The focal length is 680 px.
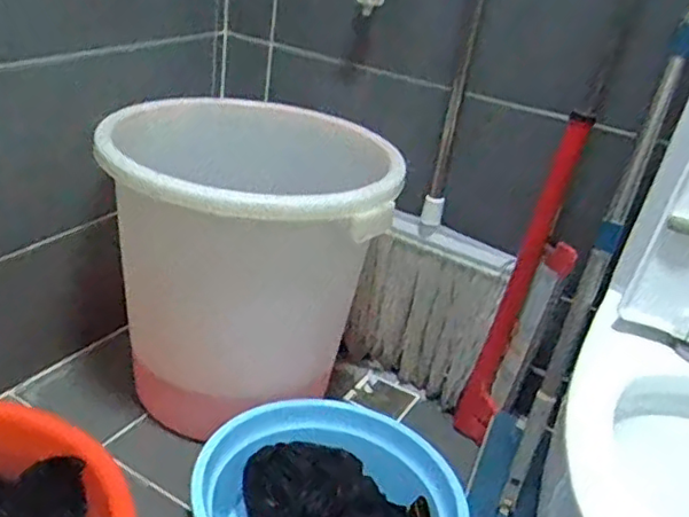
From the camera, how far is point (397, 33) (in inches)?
50.93

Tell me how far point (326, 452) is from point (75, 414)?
0.553 meters

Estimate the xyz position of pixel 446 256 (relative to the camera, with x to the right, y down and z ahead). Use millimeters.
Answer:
(189, -3, 1295)

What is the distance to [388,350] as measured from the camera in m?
1.454

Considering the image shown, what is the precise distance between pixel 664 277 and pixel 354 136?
1.948 ft

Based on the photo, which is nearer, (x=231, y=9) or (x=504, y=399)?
(x=504, y=399)

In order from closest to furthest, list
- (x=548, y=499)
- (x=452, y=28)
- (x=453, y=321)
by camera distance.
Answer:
(x=548, y=499) → (x=452, y=28) → (x=453, y=321)

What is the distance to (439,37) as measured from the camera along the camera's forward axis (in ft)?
4.040

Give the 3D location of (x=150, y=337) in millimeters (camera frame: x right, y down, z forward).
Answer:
(-324, 132, 1119)

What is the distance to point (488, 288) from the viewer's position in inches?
49.95

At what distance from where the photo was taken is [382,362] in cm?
147.0

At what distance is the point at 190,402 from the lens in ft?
3.773

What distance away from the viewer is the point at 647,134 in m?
1.001

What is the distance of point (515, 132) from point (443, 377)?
1.635 feet

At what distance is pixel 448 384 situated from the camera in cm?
135.5

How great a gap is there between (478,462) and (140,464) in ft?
2.017

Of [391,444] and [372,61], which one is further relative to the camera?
[372,61]

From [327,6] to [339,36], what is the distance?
6.1 cm

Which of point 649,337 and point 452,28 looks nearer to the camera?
point 649,337

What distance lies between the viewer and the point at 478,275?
126.9cm

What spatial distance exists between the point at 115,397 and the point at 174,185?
0.594m

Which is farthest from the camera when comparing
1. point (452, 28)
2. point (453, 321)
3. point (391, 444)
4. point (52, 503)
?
point (453, 321)

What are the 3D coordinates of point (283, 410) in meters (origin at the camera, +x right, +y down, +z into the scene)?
(-0.096, 0.241, 1.067)
